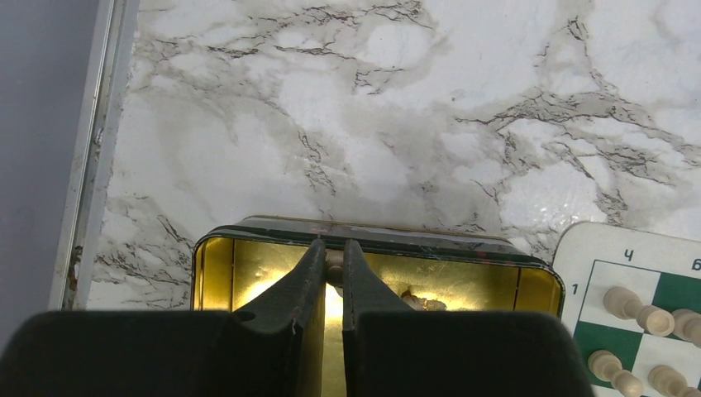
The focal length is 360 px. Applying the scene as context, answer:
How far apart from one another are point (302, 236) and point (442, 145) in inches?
3.82

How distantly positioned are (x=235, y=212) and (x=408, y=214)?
0.346ft

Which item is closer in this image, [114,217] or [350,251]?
[350,251]

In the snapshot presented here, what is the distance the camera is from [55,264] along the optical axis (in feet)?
0.840

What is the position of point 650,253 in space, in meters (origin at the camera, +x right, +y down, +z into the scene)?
(0.169, 0.029, 0.202)

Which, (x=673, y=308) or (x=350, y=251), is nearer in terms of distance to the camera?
(x=350, y=251)

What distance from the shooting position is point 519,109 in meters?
0.202

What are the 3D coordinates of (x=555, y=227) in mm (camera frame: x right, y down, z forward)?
(116, 14, 206)

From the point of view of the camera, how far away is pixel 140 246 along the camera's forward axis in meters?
0.227

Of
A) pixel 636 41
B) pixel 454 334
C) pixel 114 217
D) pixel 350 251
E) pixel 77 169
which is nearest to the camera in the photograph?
pixel 454 334

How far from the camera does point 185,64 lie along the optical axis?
0.703ft

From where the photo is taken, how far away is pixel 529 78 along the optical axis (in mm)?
200

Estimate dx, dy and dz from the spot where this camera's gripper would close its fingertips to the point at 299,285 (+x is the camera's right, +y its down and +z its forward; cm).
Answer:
(-0.7, 0.3, -5.4)

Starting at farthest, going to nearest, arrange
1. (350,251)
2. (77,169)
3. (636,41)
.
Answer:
(77,169)
(636,41)
(350,251)

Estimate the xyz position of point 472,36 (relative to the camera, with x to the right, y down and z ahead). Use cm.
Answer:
(6.7, -9.3, 20.0)

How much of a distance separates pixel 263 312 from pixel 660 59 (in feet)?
0.795

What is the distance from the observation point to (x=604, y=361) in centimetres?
20.1

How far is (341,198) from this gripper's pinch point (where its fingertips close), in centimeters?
6.8

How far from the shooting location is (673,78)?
0.636 ft

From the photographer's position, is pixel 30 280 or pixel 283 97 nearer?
pixel 283 97

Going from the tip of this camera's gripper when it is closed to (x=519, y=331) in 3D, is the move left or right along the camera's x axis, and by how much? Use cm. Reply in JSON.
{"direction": "right", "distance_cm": 2.3}

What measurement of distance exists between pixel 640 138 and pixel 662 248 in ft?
0.209

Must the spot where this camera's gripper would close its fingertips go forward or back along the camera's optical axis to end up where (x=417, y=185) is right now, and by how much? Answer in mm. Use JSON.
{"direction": "forward", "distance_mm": 61}

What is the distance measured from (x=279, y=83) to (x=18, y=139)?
0.171 metres

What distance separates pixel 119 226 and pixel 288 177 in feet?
0.377

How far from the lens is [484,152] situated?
20.5 centimetres

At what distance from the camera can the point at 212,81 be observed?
0.701 ft
